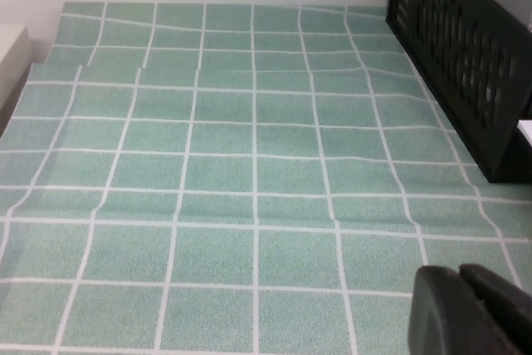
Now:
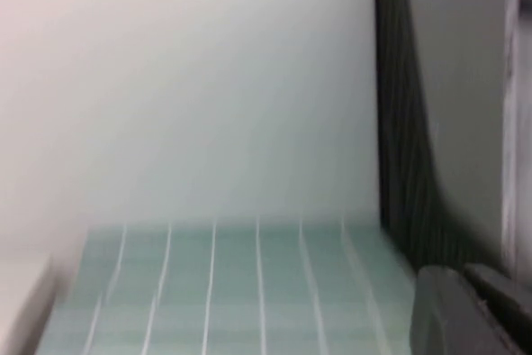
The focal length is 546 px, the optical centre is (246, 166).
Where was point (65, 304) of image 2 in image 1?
[42, 66]
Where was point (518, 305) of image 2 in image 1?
on the gripper
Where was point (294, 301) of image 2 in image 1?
[288, 80]
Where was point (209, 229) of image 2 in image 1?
[199, 7]
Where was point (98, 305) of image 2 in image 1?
[79, 70]
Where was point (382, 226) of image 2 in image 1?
[388, 19]
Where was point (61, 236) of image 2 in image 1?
[36, 1]
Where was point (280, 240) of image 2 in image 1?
[276, 22]
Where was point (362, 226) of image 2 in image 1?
[366, 14]
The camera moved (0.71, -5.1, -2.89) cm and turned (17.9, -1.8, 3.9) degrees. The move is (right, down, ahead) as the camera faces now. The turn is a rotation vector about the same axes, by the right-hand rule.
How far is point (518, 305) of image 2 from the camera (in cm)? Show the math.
Same point in image 1: it moves with the camera, so can't triangulate
Estimated depth ≈ 9.5 cm
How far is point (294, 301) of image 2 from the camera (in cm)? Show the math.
Same point in image 1: (288, 80)
Lens distortion: small
Without the rotation = (288, 80) rotated by (-17.9, 1.8, -3.9) degrees = (305, 249)
Disparity in y = 249 - 301 = -52 px
Pixels from centre = 249 - 166 = 83 px
Depth = (focal length · move down - pixels from centre · move ahead) / disparity = (546 · (-5.1) - 83 · (-2.89)) / (-52) = (-2784.6 - (-239.87)) / (-52) = -2544.73 / (-52) = 48.9 cm
